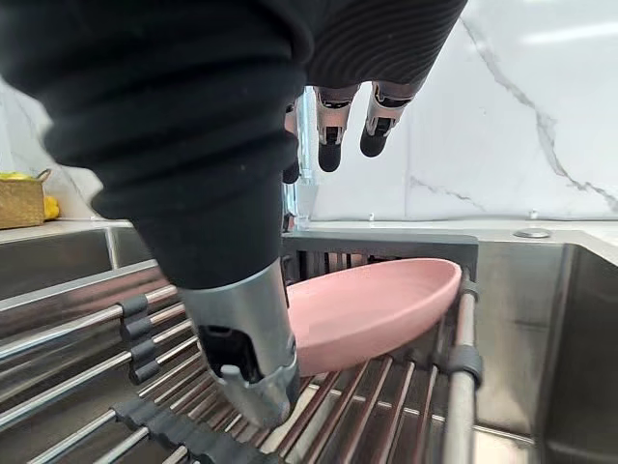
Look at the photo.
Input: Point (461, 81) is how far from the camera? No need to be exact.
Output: 38 cm
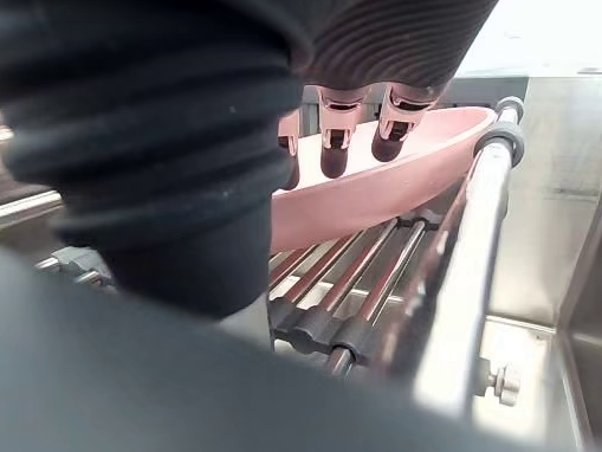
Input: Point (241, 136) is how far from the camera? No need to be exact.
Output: 6 cm
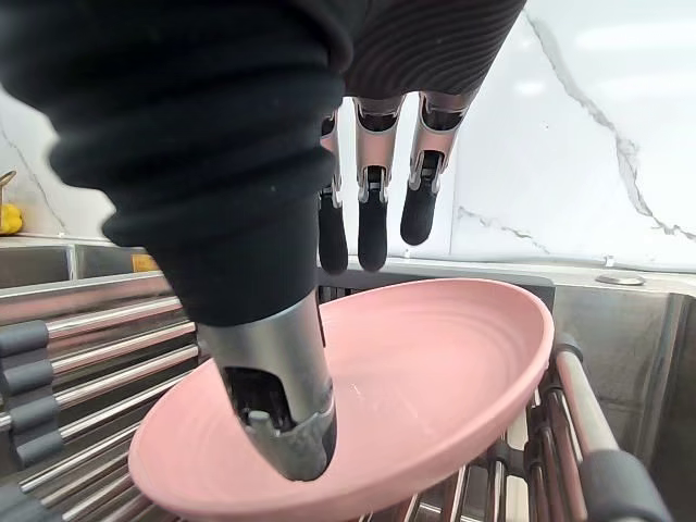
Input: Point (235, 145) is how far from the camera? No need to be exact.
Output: 4 cm
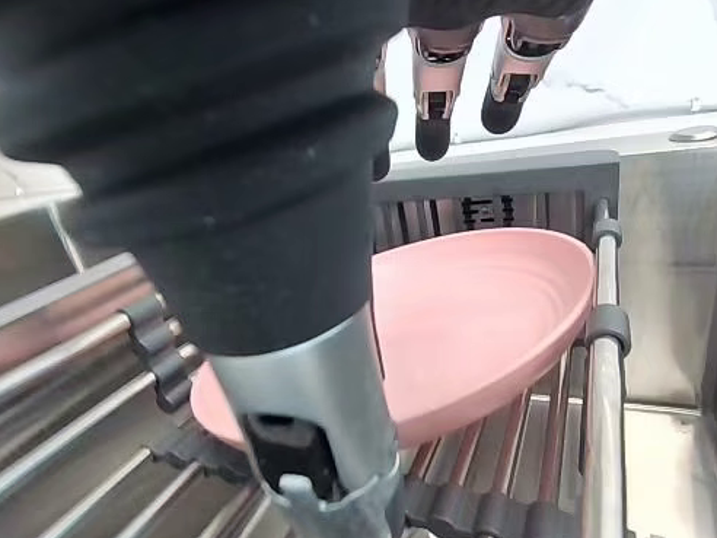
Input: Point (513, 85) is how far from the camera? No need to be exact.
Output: 15 cm
